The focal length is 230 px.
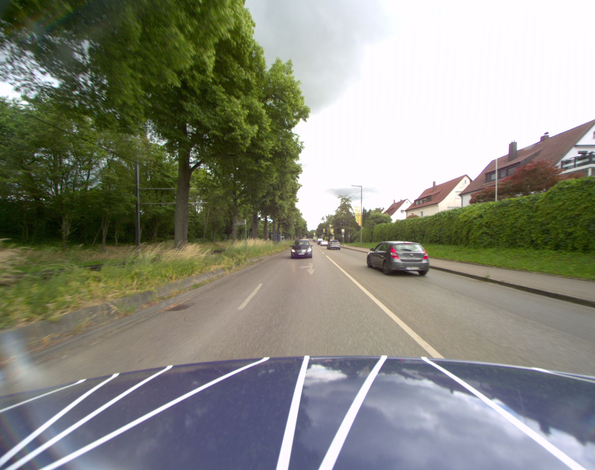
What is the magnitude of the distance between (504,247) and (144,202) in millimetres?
32716

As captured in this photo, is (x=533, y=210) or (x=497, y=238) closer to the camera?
(x=533, y=210)

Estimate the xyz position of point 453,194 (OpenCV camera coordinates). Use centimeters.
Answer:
(2675, -681, 3799)

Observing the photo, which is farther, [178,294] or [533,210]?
[533,210]

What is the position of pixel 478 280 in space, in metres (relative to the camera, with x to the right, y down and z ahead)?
(7.10, 1.76, 8.53)

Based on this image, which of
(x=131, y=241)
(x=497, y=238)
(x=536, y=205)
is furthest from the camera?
(x=131, y=241)

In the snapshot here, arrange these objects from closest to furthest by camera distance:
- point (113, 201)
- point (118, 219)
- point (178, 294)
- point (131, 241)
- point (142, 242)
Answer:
point (178, 294) < point (113, 201) < point (118, 219) < point (131, 241) < point (142, 242)

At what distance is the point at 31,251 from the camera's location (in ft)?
58.0

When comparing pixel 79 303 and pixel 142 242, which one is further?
pixel 142 242

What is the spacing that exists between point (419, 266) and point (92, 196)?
82.2ft

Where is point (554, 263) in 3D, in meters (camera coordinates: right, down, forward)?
(10.78, 1.22, 9.01)

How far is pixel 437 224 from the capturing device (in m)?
19.6

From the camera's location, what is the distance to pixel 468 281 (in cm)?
865

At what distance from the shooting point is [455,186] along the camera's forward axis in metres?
37.8

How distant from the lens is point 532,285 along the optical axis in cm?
716

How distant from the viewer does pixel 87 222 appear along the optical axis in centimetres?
2217

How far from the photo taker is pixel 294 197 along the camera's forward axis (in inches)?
1177

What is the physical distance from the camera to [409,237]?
2540cm

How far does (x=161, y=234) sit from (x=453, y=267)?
37.2 m

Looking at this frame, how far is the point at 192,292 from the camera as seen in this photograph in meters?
7.20

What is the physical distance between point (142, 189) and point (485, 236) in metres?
32.3

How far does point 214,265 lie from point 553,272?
1446cm

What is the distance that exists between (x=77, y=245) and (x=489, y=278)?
3103 cm
